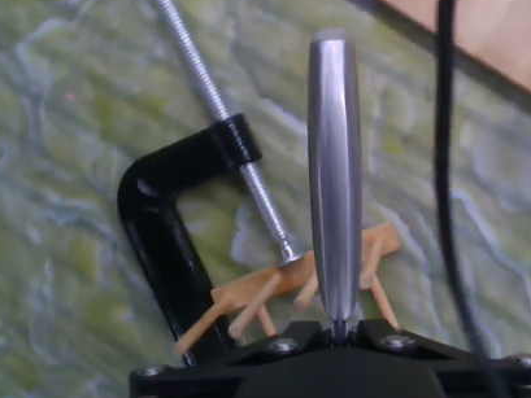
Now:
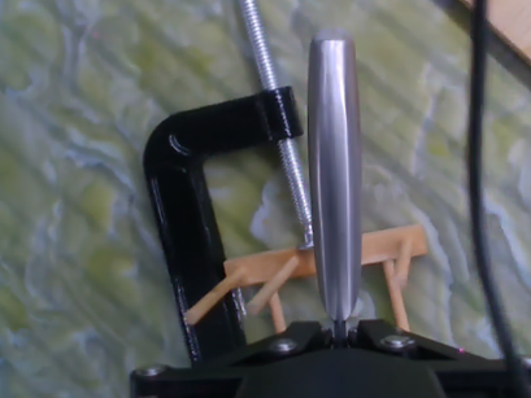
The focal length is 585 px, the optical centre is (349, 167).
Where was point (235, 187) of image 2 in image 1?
[209, 217]
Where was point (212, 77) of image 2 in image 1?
[169, 117]
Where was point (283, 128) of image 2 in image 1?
[242, 154]
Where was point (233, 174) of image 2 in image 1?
[205, 206]
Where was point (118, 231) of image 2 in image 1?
[108, 278]
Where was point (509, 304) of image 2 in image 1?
[487, 282]
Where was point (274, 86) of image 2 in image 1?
[226, 115]
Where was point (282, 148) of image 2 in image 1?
[244, 173]
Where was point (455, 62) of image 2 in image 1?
[391, 61]
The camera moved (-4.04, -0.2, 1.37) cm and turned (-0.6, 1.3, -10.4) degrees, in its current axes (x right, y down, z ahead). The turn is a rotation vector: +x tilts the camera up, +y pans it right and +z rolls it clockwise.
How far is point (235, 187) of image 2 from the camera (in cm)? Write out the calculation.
Same point in image 1: (209, 217)
Lens distortion: small
Without the rotation = (209, 217) rotated by (0.6, -1.3, 10.4) degrees = (189, 184)
Disparity in x = 189 − 235 = -46 px
Pixels from centre = 189 − 349 = -160 px
Depth = (focal length × move right − pixels from centre × move ahead) / disparity = (585 × (-4.04) − (-160) × 1.37) / (-46) = (-2363.4 − (-219.2)) / (-46) = -2144.2 / (-46) = 46.6 cm
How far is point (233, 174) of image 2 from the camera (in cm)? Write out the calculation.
Same point in image 1: (205, 206)
Lens distortion: small
Without the rotation = (205, 206) rotated by (0.6, -1.3, 10.4) degrees = (187, 172)
Disparity in x = 187 − 233 = -46 px
Pixels from centre = 187 − 349 = -162 px
Depth = (focal length × move right − pixels from centre × move ahead) / disparity = (585 × (-4.04) − (-162) × 1.37) / (-46) = (-2363.4 − (-221.94)) / (-46) = -2141.46 / (-46) = 46.6 cm
